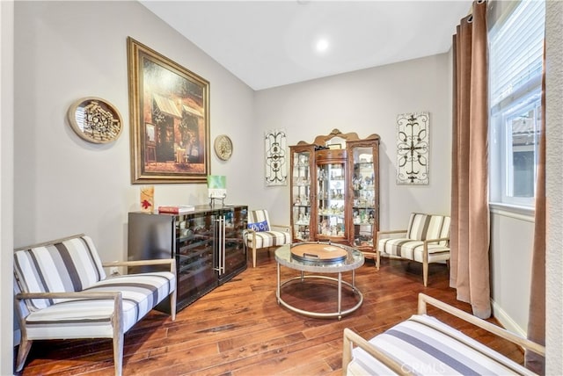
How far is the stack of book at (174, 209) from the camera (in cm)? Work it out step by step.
Edge pixels: (157, 210), (194, 209)
Physical size ≈ 37.0 cm
Apparent size = √((194 - 157)² + (210 - 209)²) = 37 px
Focal length ≈ 240 px
Depth = focal length × physical size / apparent size = 240 × 37.0 / 37 = 240.0 cm
